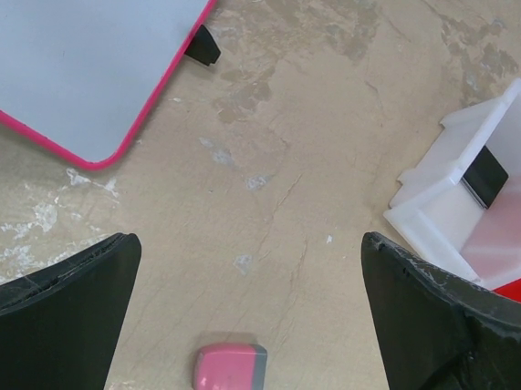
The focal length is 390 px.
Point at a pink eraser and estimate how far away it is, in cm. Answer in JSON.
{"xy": [229, 363], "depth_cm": 29.5}
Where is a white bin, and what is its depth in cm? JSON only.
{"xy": [484, 243], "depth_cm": 40.0}
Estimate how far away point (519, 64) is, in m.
0.49
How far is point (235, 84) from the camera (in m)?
0.35
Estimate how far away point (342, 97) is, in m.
0.39
